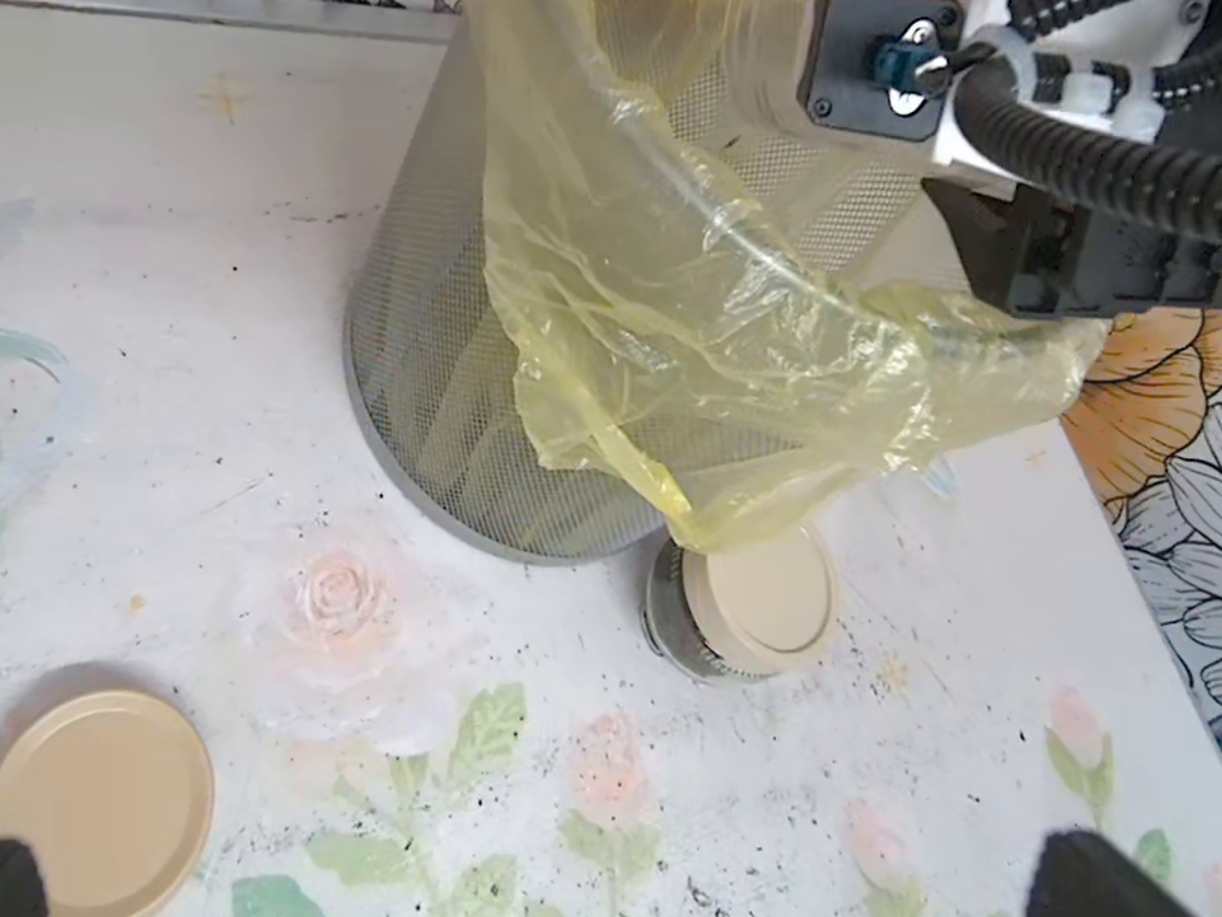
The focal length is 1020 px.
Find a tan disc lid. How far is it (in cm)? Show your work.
Location: (105, 774)
Endpoints: (44, 715), (167, 900)
Size in the image = sqrt((167 - 44)^2 + (900 - 715)^2) = 222 px
True size: about 7.9 cm
Distance from the camera = focal length * true size / size in the image = 1020 * 7.9 / 222 = 36.3 cm
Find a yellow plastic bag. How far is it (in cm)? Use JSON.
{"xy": [720, 376], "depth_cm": 28.8}
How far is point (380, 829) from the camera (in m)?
0.429
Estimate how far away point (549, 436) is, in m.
0.341
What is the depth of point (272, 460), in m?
0.482
